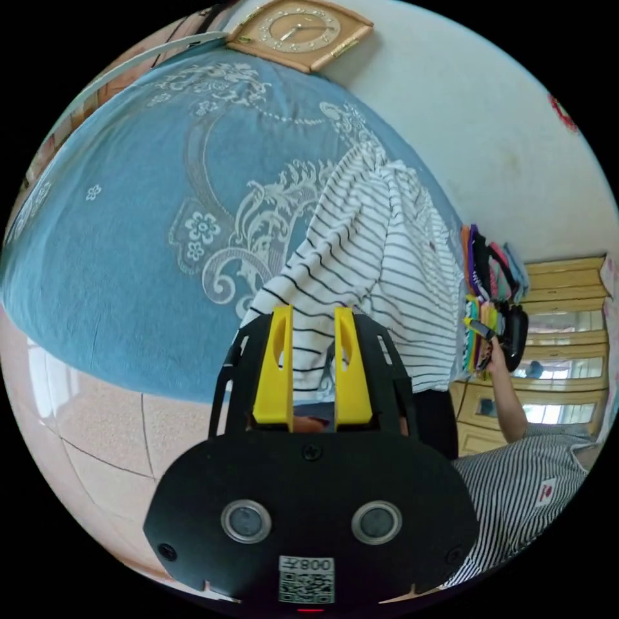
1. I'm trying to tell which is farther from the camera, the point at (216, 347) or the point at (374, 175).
The point at (374, 175).
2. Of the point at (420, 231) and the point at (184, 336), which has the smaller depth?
The point at (184, 336).
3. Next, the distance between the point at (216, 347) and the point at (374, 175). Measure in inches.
About 21.3 inches.
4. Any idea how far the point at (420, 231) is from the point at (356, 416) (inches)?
About 25.4 inches.
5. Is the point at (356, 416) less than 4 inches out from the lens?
Yes.
